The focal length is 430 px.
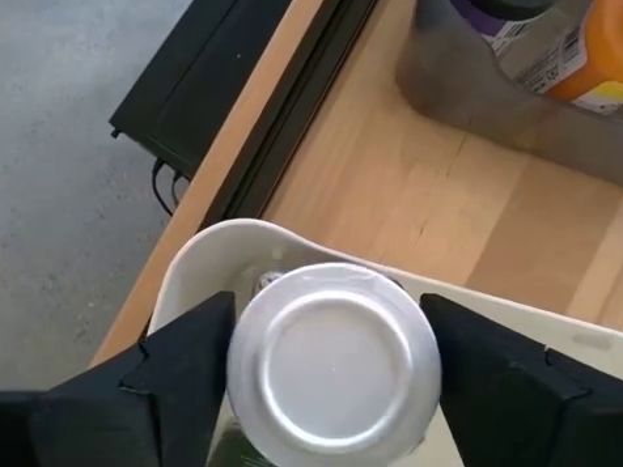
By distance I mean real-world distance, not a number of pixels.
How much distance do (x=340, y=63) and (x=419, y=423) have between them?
0.561ft

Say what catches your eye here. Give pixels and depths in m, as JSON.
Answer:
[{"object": "round silver lid", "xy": [333, 364], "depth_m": 0.084}]

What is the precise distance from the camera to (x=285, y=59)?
188mm

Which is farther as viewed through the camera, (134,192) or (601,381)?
(134,192)

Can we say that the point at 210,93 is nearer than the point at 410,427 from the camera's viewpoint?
No

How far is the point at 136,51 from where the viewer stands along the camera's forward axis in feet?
3.51

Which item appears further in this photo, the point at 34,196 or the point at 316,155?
the point at 34,196

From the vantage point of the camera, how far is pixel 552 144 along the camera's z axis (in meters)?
0.19

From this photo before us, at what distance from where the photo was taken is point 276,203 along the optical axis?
20.2cm

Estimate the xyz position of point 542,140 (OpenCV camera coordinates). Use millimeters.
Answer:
(98, -39, 185)

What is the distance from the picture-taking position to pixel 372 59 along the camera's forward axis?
20.8cm

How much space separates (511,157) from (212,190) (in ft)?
0.46

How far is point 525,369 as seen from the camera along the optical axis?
6.7 cm

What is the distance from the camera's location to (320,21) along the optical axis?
0.620ft

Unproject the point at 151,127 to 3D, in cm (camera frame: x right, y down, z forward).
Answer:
(-21.5, -14.2, 55.5)

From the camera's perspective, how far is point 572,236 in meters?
0.20

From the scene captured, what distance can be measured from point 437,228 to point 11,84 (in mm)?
1256

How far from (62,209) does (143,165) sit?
234 mm
